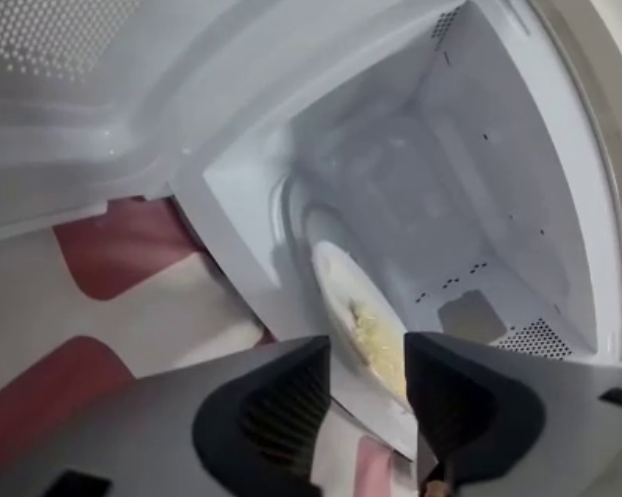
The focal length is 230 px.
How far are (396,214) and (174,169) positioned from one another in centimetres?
31.3

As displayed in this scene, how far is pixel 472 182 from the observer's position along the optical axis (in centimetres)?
26.1

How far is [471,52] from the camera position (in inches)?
3.49

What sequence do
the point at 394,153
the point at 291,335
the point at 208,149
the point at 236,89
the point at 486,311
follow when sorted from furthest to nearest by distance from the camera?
the point at 394,153, the point at 486,311, the point at 291,335, the point at 208,149, the point at 236,89

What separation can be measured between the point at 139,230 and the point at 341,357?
0.15 m

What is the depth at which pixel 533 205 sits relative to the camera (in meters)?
0.15

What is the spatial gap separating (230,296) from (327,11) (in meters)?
0.17

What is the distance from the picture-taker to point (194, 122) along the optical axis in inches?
3.62

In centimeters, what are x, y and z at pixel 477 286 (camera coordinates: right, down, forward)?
(23.3, 6.1, 28.3)

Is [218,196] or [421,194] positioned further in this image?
[421,194]

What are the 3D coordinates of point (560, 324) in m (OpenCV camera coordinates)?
(0.232, 0.083, 0.147)

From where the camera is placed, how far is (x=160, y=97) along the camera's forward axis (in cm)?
7.1

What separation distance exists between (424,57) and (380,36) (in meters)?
0.08

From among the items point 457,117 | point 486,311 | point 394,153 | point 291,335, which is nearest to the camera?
point 291,335

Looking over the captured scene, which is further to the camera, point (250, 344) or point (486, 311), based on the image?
point (486, 311)

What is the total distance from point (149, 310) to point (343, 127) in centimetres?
28.4

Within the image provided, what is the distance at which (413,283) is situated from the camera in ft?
1.25

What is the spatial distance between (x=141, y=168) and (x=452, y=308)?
35.3 centimetres

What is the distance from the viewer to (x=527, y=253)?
0.666ft

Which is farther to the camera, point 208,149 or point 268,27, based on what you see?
point 208,149

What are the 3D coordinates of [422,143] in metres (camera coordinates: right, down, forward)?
(0.161, -0.155, 0.298)

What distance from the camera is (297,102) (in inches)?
4.41

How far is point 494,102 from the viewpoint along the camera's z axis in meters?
0.10
